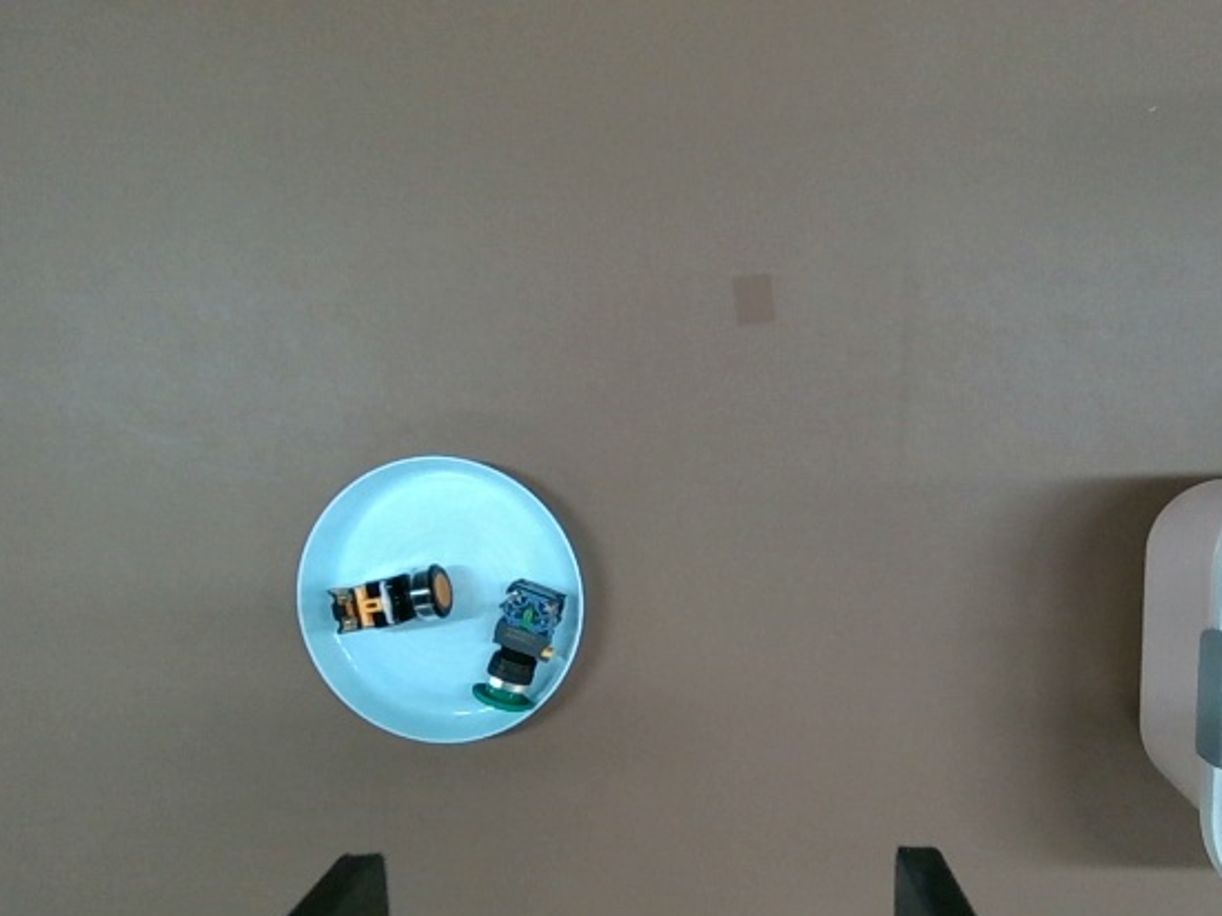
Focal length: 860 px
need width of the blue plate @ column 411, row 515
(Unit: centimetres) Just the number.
18.5
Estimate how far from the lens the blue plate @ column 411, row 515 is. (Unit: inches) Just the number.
22.0
